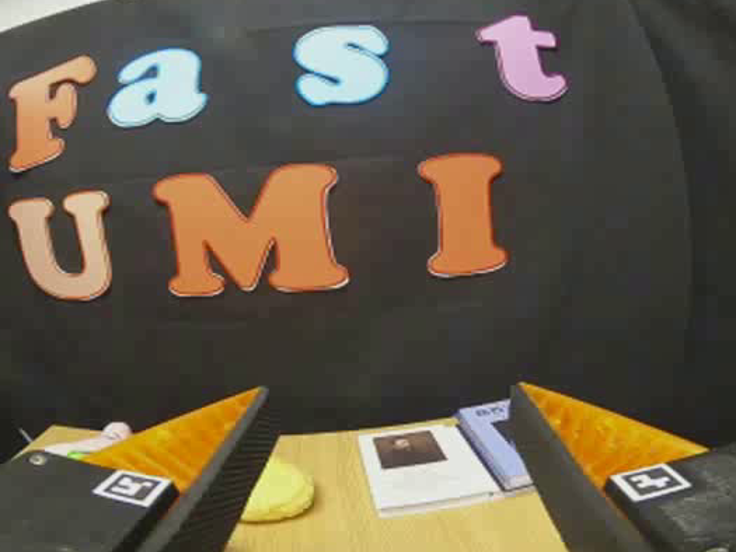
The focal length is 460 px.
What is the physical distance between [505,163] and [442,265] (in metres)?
0.285

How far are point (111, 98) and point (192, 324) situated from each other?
0.589 meters

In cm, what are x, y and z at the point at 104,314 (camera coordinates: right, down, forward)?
(-56.5, 10.7, 87.1)

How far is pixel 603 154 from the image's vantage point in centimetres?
93.6

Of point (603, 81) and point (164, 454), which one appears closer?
point (164, 454)

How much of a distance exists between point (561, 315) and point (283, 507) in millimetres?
722

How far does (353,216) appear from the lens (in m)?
0.890

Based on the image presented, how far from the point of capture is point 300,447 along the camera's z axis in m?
0.872

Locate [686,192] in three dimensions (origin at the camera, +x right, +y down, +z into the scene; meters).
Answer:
(0.823, -0.230, 0.967)

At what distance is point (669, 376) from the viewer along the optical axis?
3.298 feet

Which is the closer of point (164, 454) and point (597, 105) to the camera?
point (164, 454)

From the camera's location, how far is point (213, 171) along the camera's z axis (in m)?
0.859

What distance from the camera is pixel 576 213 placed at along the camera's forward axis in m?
0.939

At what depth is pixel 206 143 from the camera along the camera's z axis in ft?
2.798

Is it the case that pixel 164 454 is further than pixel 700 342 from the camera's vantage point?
No

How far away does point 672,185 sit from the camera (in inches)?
37.72

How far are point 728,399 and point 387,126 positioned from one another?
117.2 centimetres

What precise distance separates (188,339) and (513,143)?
83.2cm

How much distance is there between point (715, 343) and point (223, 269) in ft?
3.951

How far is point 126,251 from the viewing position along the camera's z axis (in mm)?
861

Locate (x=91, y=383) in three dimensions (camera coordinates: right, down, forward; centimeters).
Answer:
(-62.6, 29.2, 88.4)
